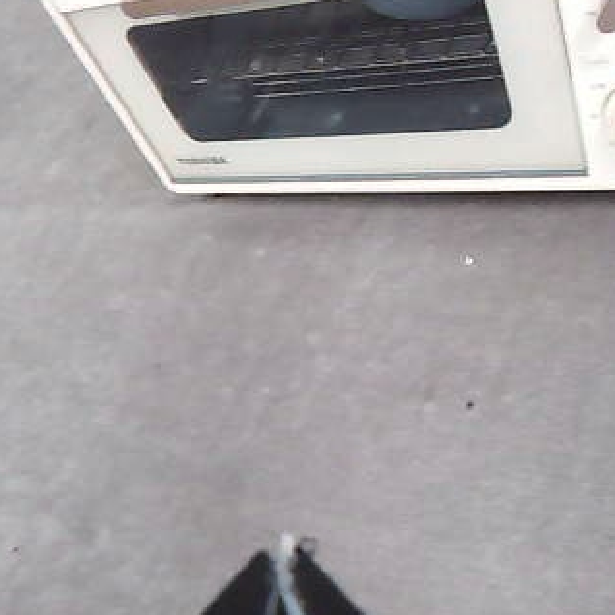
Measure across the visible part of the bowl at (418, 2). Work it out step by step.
Physical size ≈ 5.9 cm
Opposite edges: (364, 2), (480, 2)
Size in pixels = 480 − 364 = 116 px
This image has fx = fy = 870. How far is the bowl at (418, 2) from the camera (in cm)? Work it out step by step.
Distance = focal length × physical size ÷ size in pixels = 870 × 5.9 ÷ 116 = 44.2 cm
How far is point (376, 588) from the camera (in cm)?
42.8
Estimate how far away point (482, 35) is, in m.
0.427
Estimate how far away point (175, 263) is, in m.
0.628
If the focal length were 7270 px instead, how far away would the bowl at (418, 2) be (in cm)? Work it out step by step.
Distance = focal length × physical size ÷ size in pixels = 7270 × 5.9 ÷ 116 = 369.8 cm
